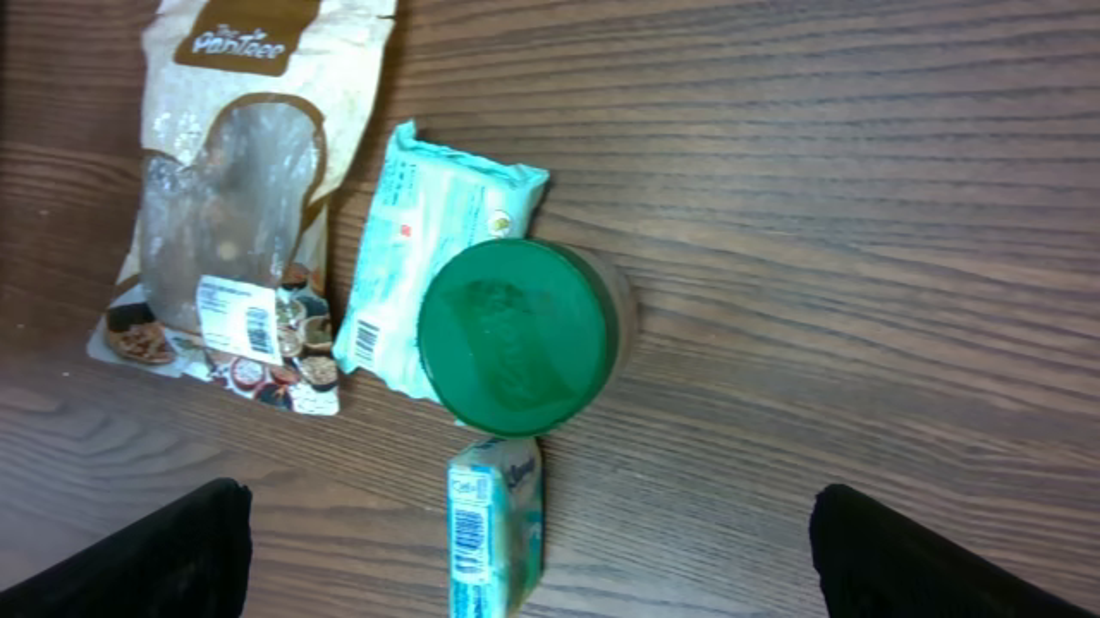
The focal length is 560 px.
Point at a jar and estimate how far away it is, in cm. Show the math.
Location: (528, 309)
Opposite edges: (501, 434), (546, 242)
Span in pixels = √((546 - 501)² + (434 - 242)²) = 197 px
True span ≈ 6.4 cm
Distance from the camera = focal length · true span / span in pixels = 560 · 6.4 / 197 = 18.2 cm
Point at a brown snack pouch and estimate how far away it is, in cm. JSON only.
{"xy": [265, 66], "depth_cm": 26.7}
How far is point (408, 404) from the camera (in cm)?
28.8
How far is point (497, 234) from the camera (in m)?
0.241
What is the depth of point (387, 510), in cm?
29.4
